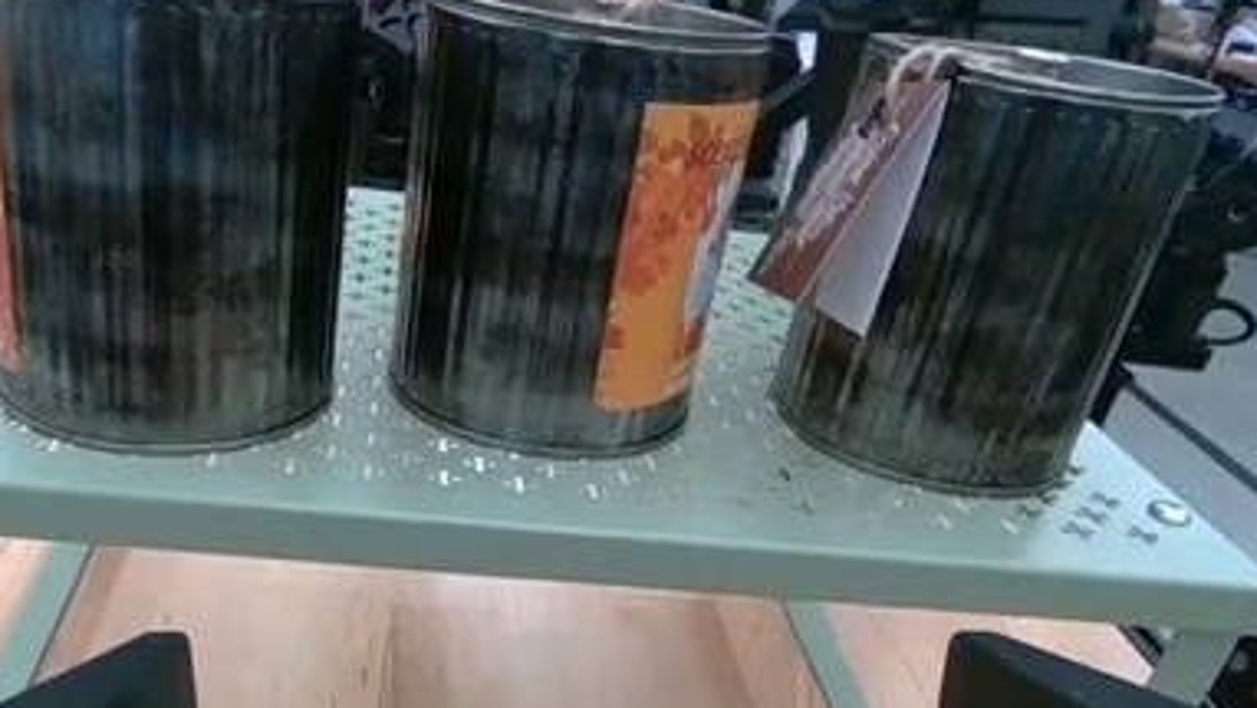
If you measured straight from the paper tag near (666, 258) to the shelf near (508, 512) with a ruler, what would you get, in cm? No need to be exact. 6 centimeters
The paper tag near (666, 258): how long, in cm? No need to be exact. 7 centimeters
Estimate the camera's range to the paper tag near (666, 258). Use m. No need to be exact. 0.22 meters
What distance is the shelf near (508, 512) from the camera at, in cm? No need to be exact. 22 centimeters
